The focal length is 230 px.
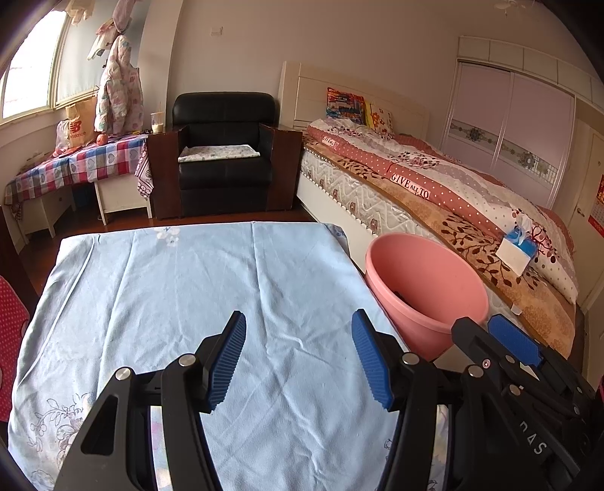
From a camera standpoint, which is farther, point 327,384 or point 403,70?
point 403,70

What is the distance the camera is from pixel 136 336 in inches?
8.02

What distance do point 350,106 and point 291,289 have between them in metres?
1.984

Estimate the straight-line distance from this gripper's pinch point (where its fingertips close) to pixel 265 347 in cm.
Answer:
12.3

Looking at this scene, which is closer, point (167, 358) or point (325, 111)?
point (167, 358)

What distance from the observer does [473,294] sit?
32.4 cm

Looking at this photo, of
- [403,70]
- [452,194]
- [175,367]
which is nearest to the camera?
[175,367]

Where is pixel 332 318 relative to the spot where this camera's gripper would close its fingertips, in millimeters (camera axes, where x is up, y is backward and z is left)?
(-41, -145, -39)

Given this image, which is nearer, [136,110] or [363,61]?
[136,110]

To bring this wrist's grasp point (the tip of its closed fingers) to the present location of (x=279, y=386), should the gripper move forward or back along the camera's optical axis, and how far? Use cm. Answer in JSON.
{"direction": "forward", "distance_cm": 6.6}

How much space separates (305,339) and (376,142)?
120.2cm

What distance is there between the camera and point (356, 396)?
0.195m

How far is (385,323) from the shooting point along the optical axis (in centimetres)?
26.2

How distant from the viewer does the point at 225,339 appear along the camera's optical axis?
9.1 cm

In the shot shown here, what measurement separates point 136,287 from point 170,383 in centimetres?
26.7

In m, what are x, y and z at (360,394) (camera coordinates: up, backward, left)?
(-0.137, -0.196, -0.060)

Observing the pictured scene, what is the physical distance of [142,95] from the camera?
3.781 ft

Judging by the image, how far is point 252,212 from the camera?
146.9 centimetres

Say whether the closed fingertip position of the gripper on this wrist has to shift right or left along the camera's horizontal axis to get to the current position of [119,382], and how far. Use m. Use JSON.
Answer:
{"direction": "left", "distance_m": 0.064}

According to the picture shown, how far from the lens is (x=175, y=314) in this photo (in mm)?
242

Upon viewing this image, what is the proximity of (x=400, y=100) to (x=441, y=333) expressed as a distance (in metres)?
2.578

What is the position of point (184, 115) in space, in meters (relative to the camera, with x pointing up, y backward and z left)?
(1.047, -1.337, 0.859)

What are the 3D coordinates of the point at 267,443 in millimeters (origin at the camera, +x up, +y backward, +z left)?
(-157, -148, 28)

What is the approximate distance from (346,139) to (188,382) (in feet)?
4.196

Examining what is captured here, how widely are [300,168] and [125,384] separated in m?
1.506

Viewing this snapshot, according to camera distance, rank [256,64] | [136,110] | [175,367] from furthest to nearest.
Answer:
1. [256,64]
2. [136,110]
3. [175,367]

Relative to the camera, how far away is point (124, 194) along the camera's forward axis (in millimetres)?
1112
